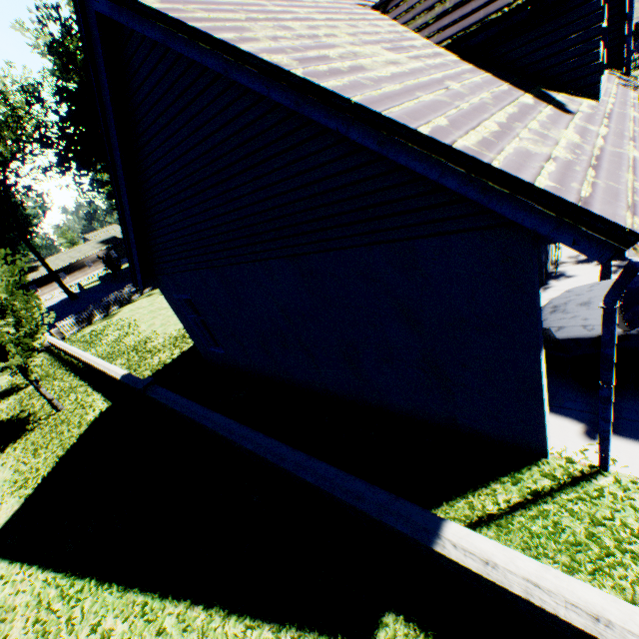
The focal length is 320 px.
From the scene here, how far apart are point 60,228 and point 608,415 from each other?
10117 cm

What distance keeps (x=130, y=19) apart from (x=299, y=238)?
3358 mm

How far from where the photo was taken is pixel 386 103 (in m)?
3.02

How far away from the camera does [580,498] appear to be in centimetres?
399

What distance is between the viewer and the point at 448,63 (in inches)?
189

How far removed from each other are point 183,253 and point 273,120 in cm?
447

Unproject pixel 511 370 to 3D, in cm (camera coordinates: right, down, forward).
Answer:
(245, 66, 407)

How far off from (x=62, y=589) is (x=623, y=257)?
916cm

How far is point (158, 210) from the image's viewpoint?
23.3 ft

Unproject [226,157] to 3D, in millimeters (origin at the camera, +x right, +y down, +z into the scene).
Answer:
(-1440, -2503, 4930)

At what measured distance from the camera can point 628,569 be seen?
11.0 feet

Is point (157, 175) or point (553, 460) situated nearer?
point (553, 460)

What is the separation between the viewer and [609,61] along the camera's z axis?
859 centimetres

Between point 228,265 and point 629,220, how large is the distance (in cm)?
602

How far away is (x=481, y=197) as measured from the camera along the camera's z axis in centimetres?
279

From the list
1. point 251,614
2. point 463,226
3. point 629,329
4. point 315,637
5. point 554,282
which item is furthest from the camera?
point 554,282

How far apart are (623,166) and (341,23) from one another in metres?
4.69

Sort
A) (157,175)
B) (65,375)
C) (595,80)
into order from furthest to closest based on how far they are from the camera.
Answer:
1. (65,375)
2. (157,175)
3. (595,80)

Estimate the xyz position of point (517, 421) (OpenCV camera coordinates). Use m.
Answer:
(2.78, 1.44, 4.48)

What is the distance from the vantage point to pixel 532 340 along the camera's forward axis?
3686 millimetres

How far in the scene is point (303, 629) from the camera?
392cm

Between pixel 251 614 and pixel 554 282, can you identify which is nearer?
pixel 251 614
